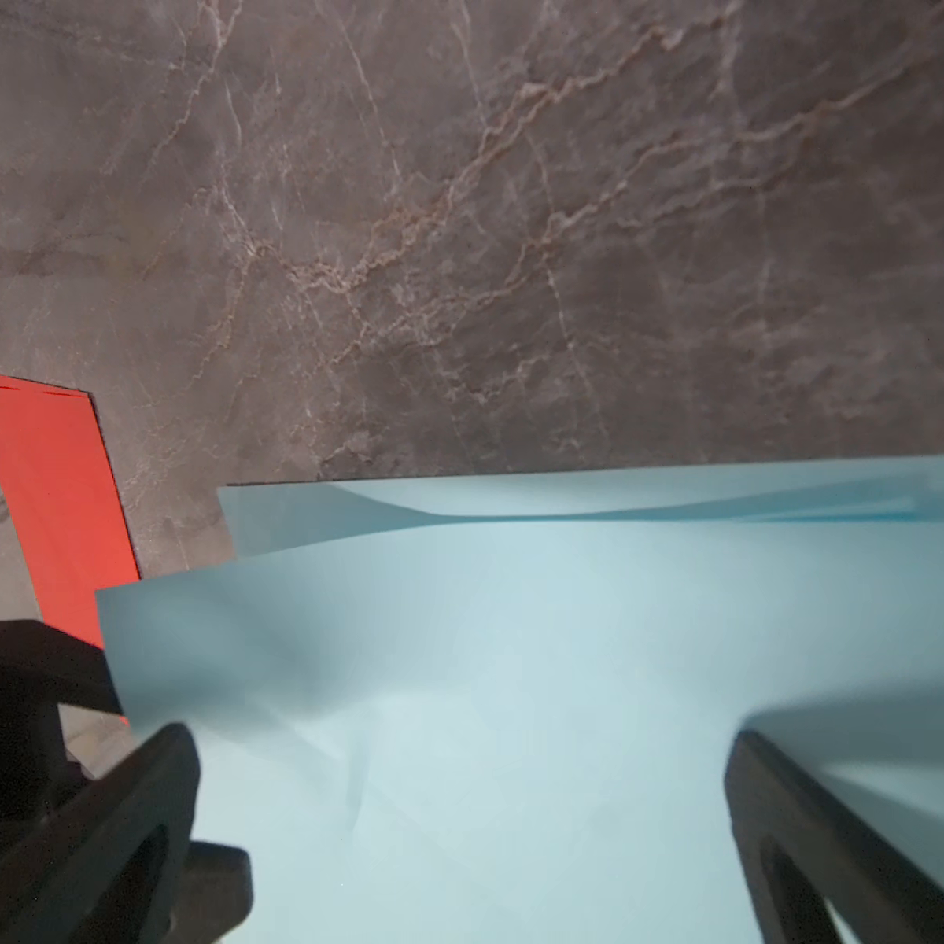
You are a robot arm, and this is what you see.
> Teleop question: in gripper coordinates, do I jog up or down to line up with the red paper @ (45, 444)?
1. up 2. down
2
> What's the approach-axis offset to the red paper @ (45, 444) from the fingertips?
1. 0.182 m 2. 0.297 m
1
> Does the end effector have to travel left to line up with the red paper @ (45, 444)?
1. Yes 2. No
1
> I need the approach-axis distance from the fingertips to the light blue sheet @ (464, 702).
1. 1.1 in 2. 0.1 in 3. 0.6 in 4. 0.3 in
1
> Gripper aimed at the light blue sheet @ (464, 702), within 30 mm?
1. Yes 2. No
1
